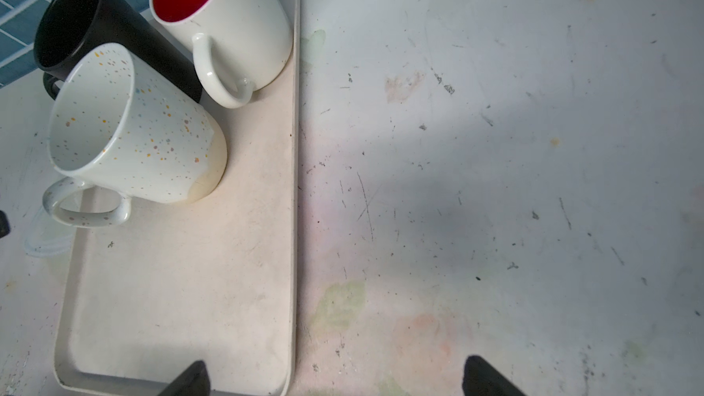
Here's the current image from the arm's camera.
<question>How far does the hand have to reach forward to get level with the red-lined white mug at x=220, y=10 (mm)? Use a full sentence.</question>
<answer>The approach-axis offset between the TCP and the red-lined white mug at x=220, y=10 is 162 millimeters.</answer>
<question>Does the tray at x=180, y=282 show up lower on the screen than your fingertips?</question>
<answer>No.</answer>
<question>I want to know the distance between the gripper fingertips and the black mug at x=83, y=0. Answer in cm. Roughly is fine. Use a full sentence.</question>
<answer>From the fingertips, the distance to the black mug at x=83, y=0 comes to 34 centimeters.</answer>
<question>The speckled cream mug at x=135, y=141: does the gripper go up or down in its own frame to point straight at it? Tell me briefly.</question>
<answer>It's up in the gripper's frame.</answer>
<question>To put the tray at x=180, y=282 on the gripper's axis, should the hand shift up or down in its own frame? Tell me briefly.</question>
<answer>The gripper should go down.</answer>
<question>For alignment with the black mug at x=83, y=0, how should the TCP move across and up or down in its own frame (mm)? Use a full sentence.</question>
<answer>The gripper should go 212 millimeters to the left and 142 millimeters up.</answer>
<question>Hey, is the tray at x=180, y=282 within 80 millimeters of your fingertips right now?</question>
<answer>no</answer>
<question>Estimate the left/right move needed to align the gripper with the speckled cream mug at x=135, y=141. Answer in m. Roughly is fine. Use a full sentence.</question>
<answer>Laterally, the speckled cream mug at x=135, y=141 lies away from the gripper tips by 0.12 meters to the left.</answer>
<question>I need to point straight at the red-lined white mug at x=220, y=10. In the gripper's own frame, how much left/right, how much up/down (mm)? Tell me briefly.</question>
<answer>You'd move 75 millimeters to the left and 126 millimeters up.</answer>
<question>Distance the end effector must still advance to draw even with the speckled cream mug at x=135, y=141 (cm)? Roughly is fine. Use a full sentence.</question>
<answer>The forward distance from the fingertips along the gripper's axis to the speckled cream mug at x=135, y=141 is 11 centimeters.</answer>
